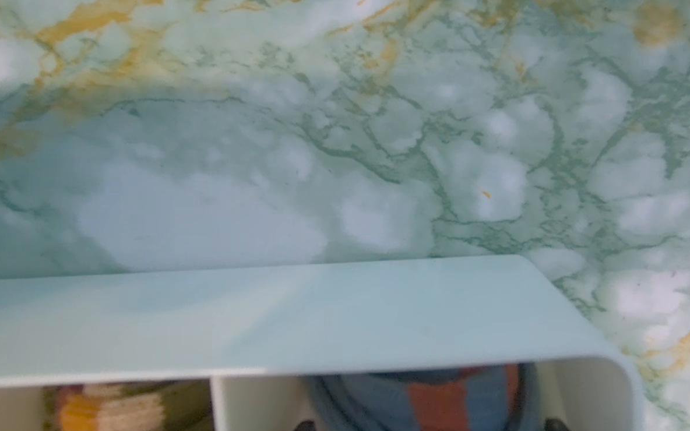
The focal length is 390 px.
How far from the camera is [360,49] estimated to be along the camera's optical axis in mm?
129

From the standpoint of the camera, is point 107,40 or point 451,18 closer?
point 451,18

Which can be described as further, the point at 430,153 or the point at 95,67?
the point at 95,67

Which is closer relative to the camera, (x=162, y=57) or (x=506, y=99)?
(x=506, y=99)

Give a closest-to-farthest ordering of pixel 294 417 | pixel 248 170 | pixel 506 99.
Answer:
1. pixel 294 417
2. pixel 506 99
3. pixel 248 170

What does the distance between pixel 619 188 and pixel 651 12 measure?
0.052 meters

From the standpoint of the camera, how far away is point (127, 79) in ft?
0.487

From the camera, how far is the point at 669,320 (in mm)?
114

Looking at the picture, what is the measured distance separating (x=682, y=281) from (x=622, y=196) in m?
0.035

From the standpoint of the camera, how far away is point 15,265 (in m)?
0.167

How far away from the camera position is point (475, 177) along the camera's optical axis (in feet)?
0.408

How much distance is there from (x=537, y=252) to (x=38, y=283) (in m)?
0.168

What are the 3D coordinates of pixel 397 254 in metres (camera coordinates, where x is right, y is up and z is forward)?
(0.019, -0.013, 0.133)

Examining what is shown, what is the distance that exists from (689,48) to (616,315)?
0.279 ft

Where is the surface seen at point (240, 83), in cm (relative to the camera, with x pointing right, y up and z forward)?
(-3.2, 4.1, 13.9)

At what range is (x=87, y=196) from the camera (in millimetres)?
157

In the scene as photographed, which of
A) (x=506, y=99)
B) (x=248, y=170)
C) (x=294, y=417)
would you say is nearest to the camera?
(x=294, y=417)

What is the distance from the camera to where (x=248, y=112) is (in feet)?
0.459

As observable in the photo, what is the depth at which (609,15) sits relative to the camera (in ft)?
0.357

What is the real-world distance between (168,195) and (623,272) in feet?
0.518

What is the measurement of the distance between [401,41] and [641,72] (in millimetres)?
77

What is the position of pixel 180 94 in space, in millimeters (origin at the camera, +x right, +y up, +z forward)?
(-52, 38, 145)

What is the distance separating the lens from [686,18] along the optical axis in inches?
4.06
